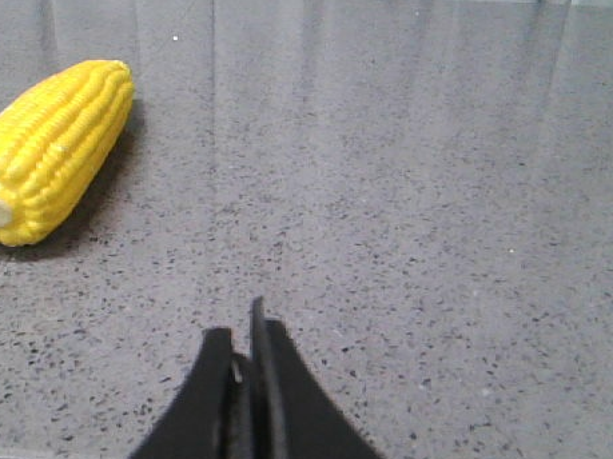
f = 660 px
- fingertip-to-corn lateral offset: left: 9 centimetres
- the corn forward separation from the jaw tips along the tool axis: 15 centimetres
